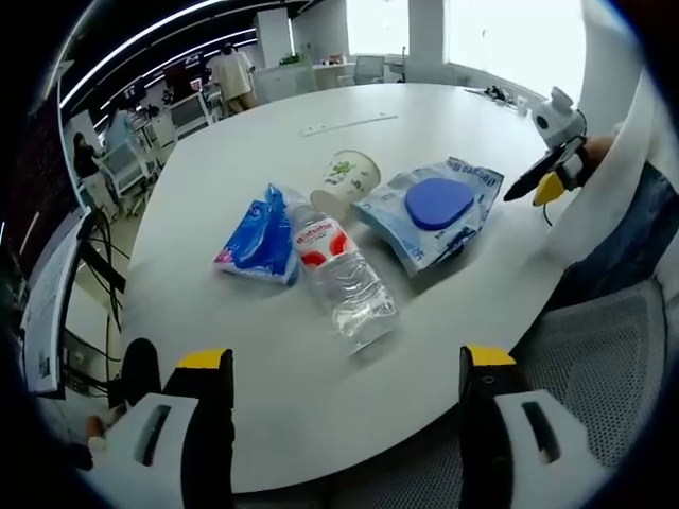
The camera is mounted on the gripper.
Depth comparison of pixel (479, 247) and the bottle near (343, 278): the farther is pixel (479, 247).
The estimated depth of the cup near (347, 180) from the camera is 26 cm.
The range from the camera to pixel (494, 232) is 27 cm.
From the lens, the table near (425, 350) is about 18 cm away.
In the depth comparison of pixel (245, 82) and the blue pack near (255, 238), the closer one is the blue pack near (255, 238).
